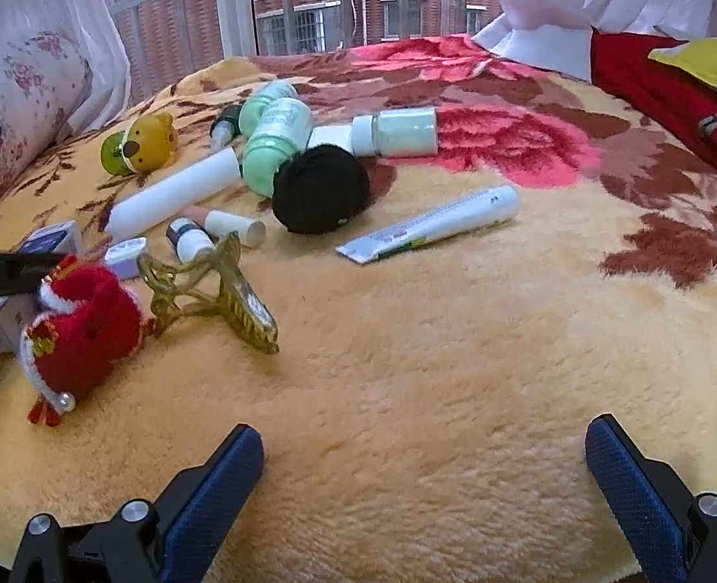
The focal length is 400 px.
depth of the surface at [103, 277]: 5.4 in
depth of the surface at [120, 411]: 5.2 in
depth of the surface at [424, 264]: 7.4 in
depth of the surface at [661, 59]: 13.3 in
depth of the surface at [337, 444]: 4.6 in
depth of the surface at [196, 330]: 6.4 in
